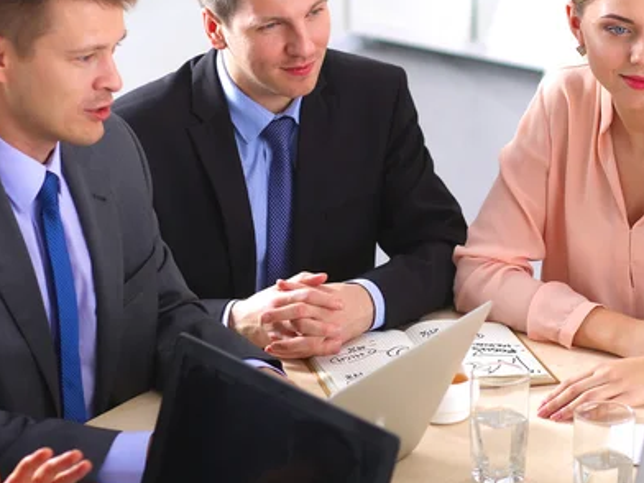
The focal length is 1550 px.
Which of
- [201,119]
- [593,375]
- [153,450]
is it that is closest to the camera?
[153,450]

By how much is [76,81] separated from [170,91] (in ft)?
2.10

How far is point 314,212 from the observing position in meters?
2.96

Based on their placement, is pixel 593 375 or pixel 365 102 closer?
pixel 593 375

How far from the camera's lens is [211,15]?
2.94 m

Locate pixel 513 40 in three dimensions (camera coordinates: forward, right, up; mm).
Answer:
(6354, 784, 825)

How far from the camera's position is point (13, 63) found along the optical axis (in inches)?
89.8

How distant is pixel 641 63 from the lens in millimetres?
2531

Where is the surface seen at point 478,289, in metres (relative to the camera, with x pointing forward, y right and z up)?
(2.66, 0.27, -0.08)

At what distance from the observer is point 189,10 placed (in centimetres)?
596

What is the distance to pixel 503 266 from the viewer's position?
269 centimetres

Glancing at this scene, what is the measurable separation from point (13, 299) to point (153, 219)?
362 mm

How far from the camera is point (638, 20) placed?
2.54m

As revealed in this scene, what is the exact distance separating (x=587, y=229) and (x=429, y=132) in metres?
3.12

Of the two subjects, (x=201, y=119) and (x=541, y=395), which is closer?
(x=541, y=395)

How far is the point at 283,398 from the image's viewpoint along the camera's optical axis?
67.4 inches

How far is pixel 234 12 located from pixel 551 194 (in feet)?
2.20

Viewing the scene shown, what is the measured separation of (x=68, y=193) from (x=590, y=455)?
890 millimetres

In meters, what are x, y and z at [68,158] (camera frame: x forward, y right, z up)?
(2.38, -0.39, 0.13)

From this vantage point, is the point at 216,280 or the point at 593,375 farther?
the point at 216,280

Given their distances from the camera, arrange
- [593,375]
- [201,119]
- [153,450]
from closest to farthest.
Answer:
1. [153,450]
2. [593,375]
3. [201,119]

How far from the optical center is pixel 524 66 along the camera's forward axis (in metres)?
6.44

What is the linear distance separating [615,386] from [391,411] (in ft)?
1.63
